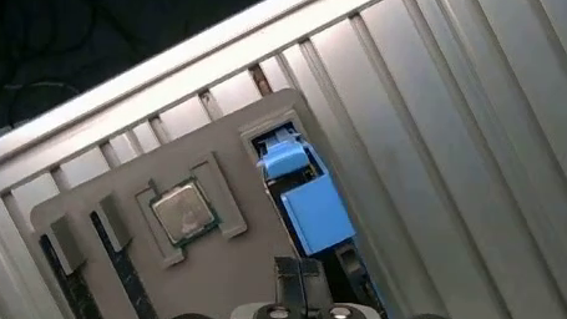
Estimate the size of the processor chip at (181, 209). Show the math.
True size ≈ 3.6 cm
Edge pixels: (170, 189), (196, 236)
Apparent size = √((196 − 170)² + (236 − 189)²) = 54 px
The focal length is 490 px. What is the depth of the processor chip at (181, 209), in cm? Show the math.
Depth = focal length × true size / apparent size = 490 × 3.6 / 54 = 32.7 cm
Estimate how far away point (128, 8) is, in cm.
116.1
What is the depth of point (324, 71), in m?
0.350
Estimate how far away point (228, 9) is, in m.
1.161
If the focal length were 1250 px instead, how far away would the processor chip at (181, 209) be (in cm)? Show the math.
Depth = focal length × true size / apparent size = 1250 × 3.6 / 54 = 83.3 cm
